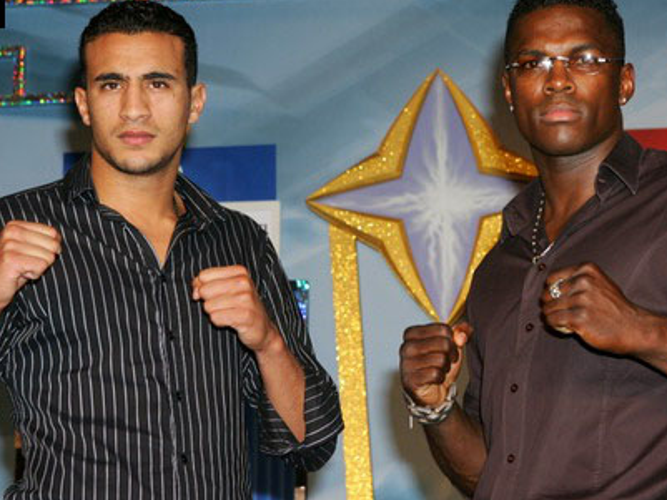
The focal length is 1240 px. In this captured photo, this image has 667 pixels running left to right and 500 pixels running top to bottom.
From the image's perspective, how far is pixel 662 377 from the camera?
1828 millimetres

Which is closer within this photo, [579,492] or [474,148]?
[579,492]

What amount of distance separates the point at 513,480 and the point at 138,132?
90 cm

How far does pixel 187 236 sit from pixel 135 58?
13.3 inches

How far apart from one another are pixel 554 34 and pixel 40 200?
959 mm

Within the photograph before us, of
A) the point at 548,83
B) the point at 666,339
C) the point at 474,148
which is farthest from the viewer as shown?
the point at 474,148

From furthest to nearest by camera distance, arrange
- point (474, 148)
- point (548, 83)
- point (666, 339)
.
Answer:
1. point (474, 148)
2. point (548, 83)
3. point (666, 339)

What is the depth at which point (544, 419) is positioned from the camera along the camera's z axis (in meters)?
1.88

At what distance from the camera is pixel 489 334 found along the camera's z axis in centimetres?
207

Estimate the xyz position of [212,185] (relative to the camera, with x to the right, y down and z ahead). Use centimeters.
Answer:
(-34, -18, 345)

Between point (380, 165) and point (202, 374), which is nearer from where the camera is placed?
point (202, 374)

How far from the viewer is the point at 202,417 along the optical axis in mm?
2103

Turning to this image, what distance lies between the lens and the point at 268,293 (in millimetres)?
2351

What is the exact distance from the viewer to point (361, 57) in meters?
3.47

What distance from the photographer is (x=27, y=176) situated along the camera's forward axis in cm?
354

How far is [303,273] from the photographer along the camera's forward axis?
3.37m

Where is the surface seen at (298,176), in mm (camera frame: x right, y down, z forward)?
(-96, -202, 3426)

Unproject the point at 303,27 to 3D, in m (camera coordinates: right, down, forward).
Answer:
(-0.08, -0.63, 3.52)

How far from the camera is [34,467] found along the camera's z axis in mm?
2033

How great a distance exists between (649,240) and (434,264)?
4.71 feet

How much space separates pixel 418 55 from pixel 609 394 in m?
1.78

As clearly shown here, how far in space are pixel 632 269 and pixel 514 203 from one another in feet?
1.37
